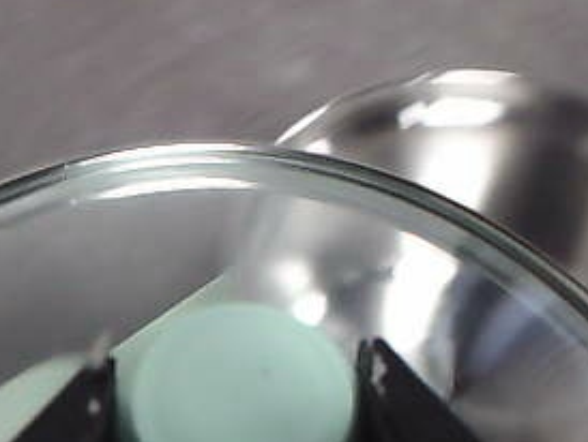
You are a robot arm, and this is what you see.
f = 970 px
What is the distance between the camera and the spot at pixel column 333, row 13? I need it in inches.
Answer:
21.7 inches
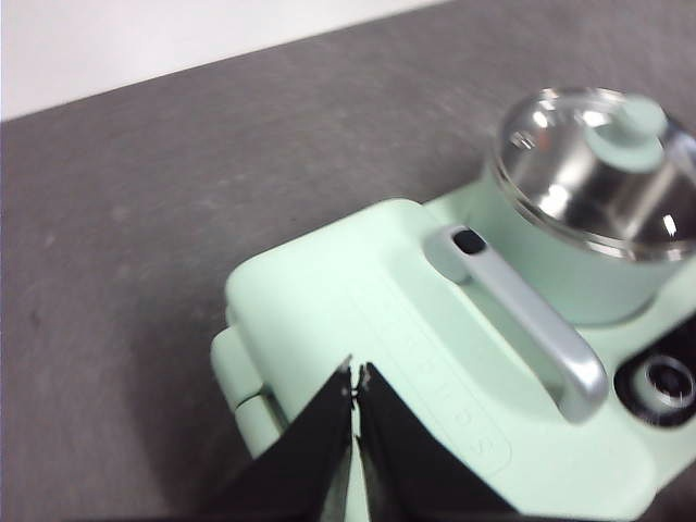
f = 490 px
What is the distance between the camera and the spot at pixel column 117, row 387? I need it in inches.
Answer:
14.9 inches
